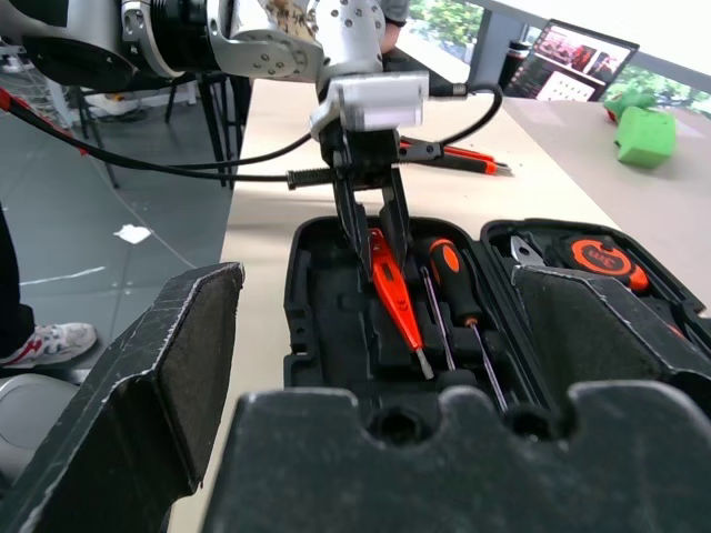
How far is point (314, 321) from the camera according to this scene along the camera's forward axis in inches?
10.50

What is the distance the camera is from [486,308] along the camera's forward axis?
0.955 feet

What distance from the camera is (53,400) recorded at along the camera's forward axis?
361 mm

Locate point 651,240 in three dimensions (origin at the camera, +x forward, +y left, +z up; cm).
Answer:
(41.7, -28.4, 2.2)

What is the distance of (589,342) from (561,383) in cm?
1.4

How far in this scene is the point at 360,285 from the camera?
1.003 ft

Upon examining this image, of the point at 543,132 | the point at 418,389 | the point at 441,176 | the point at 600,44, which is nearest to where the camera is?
the point at 418,389

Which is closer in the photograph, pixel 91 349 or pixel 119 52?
pixel 119 52

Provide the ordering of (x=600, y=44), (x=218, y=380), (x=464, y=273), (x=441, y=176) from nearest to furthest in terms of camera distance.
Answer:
1. (x=218, y=380)
2. (x=464, y=273)
3. (x=441, y=176)
4. (x=600, y=44)

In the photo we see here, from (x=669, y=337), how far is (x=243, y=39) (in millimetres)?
304

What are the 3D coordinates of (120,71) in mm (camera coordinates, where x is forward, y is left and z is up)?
(306, 166, 135)

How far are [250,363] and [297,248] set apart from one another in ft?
0.272

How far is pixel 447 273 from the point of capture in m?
0.309

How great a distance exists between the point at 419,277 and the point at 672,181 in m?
0.414

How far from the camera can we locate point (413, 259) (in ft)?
1.077

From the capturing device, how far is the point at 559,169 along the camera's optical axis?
1.703 ft

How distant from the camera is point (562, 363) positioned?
0.267ft

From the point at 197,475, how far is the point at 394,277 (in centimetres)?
22.6

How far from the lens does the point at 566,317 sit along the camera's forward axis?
80mm

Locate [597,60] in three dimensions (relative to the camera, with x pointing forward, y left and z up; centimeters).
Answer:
(90.8, -50.6, 42.3)

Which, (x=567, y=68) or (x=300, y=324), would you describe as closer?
(x=300, y=324)

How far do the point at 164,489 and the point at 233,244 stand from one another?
0.294 meters

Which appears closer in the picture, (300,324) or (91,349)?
(300,324)
